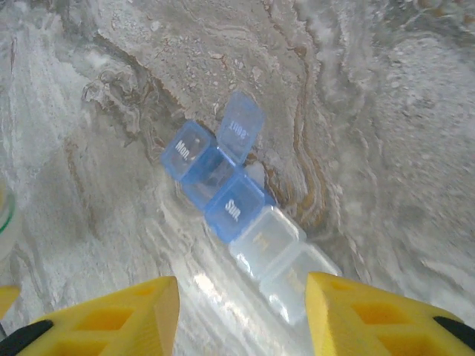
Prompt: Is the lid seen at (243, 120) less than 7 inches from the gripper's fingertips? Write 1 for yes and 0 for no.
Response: 1

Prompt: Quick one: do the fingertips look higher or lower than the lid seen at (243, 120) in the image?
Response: The fingertips are lower in the image.

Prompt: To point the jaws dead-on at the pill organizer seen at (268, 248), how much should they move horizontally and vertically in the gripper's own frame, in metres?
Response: Go 0.016 metres right and 0.036 metres down.

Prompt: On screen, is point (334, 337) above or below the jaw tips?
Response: Point (334, 337) appears below the jaw tips in the camera image.

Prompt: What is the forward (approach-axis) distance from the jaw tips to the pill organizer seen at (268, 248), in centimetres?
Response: 6.4 centimetres.

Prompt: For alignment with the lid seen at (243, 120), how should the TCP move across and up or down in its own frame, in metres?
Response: It's 0.003 metres right and 0.023 metres up in the gripper's frame.

